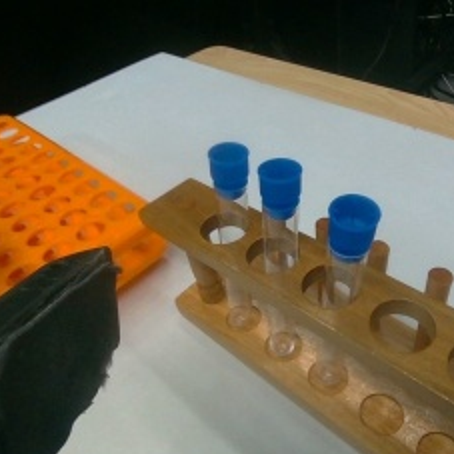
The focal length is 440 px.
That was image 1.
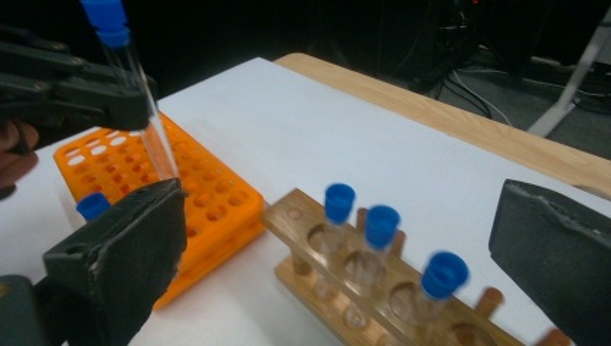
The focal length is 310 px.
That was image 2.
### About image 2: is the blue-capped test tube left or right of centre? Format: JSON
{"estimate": "left"}

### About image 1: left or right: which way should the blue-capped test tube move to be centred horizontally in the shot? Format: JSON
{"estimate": "left"}

